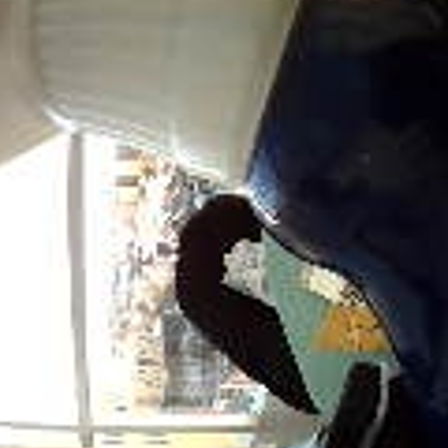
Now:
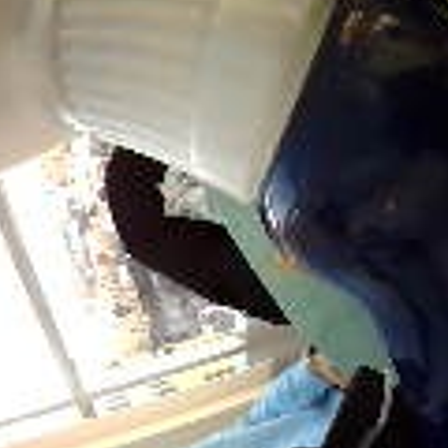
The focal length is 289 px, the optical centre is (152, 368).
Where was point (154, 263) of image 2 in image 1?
[199, 317]
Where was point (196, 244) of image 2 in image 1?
[241, 316]
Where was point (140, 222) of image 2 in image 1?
[197, 282]
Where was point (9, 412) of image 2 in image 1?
[10, 416]
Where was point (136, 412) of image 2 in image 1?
out of view
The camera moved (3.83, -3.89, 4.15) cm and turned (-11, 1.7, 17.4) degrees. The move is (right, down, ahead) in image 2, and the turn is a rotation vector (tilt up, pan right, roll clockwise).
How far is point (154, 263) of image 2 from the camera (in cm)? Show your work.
Match in image 1: (199, 317)
Lens distortion: too large to triangulate
Depth by eye ~ 77.1 cm
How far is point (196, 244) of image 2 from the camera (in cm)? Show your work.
Match in image 1: (241, 316)
Lens distortion: too large to triangulate
Depth by eye ~ 72.0 cm
